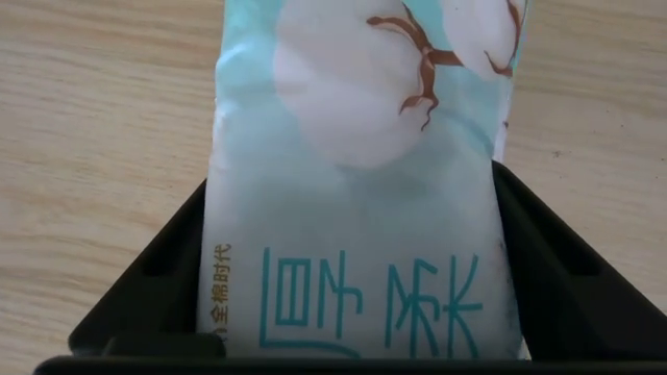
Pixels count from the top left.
Depth to pixel [612, 35], please. (in centimeters) Just the number.
16.9
What depth would a depth sensor at the camera report for pixel [39, 63]? (in centimeters) Just the number.
16.7
What's the straight distance from pixel [612, 35] over to pixel [45, 197]? (in centimeters) Just the number.
28.7
